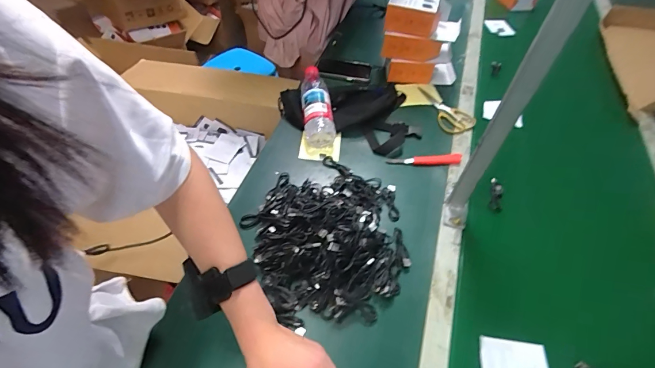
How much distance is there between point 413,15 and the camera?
2.607 ft

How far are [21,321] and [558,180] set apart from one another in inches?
43.09

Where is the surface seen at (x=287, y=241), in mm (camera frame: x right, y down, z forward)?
(-66, 94, 572)

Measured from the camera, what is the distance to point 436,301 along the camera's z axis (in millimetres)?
563

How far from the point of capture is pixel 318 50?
1082 millimetres

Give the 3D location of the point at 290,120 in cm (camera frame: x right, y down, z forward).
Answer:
(-8.5, -14.9, 81.2)

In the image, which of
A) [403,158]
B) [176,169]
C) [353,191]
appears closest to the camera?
[176,169]

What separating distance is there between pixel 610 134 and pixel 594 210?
0.649 feet

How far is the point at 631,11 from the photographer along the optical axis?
3.731ft

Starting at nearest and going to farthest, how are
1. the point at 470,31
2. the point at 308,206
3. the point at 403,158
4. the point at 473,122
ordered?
the point at 308,206 < the point at 403,158 < the point at 473,122 < the point at 470,31

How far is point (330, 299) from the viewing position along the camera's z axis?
0.541m

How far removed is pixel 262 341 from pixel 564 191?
0.932 m

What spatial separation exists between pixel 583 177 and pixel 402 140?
1.718ft

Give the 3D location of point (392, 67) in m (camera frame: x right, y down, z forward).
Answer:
(0.170, -0.306, 0.912)

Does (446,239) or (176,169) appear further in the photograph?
(446,239)

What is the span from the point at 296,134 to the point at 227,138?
0.961 ft

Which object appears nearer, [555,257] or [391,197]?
[391,197]

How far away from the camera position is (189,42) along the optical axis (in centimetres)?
203.0

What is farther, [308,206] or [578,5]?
[308,206]

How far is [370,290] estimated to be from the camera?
1.832 ft

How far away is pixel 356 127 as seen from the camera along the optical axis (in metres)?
0.814

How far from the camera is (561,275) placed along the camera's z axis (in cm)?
96.2

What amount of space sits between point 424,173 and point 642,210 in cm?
58.1
